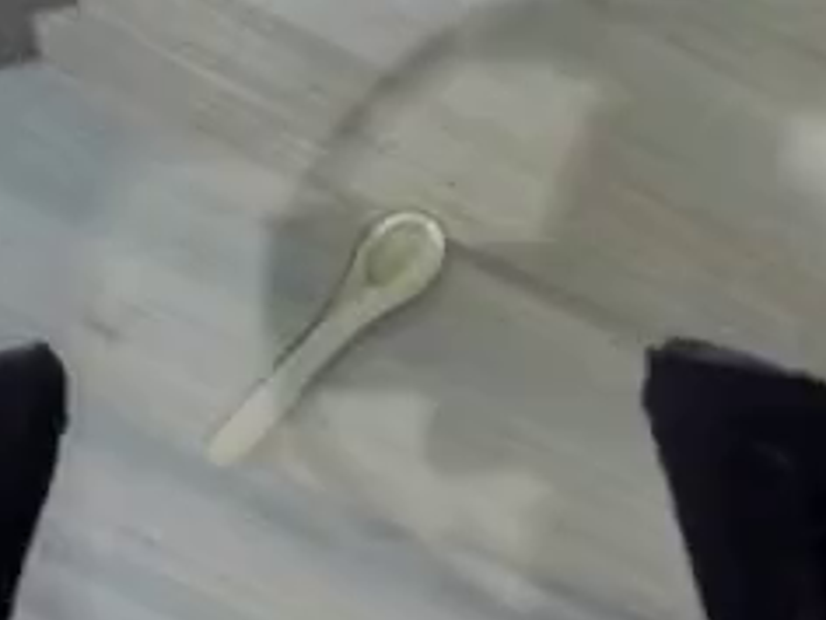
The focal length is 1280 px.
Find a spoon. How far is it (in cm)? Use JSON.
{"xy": [337, 327], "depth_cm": 42.6}
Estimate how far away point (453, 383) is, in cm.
42.8
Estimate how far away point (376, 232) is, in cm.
42.0
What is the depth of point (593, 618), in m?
0.438
